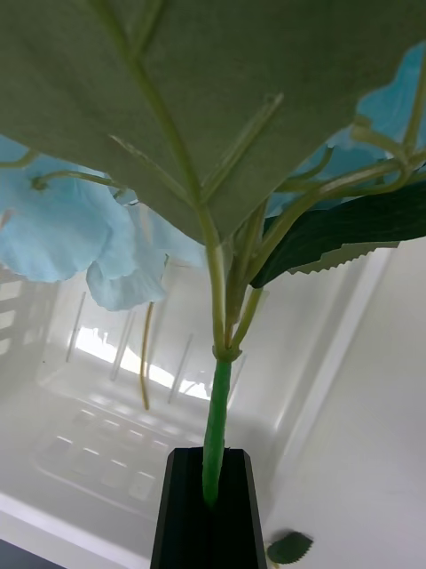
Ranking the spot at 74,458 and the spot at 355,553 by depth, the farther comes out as the spot at 355,553.
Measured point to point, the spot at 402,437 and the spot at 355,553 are 131mm apart.
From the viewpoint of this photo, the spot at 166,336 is 322mm away.
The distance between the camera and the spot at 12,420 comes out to 294mm.
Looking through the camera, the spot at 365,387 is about 310mm away.
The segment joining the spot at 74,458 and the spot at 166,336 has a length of 125mm.
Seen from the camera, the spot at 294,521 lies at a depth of 341mm.
